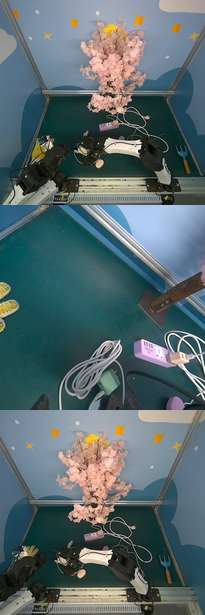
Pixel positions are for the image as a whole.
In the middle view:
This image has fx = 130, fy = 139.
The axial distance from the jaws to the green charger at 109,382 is 14.3 cm.
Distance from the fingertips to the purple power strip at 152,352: 36.0 cm.
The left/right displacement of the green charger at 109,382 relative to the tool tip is 5.3 cm right.
